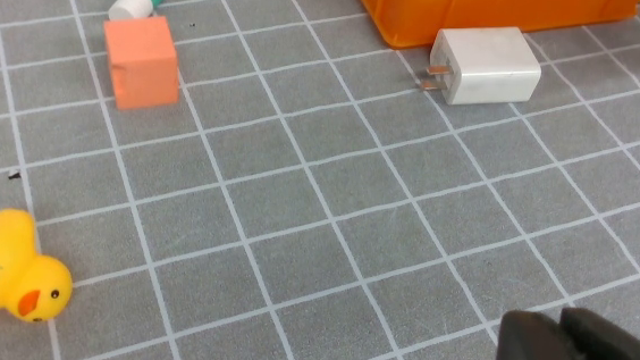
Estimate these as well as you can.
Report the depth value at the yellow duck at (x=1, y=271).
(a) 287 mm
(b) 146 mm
a
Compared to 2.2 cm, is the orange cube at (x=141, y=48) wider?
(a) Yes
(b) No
a
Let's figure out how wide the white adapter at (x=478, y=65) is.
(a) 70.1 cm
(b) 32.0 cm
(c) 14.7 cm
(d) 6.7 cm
d
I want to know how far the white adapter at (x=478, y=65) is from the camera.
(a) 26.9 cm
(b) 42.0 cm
b
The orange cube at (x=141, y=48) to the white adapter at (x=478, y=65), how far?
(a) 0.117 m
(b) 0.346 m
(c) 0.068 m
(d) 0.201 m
d
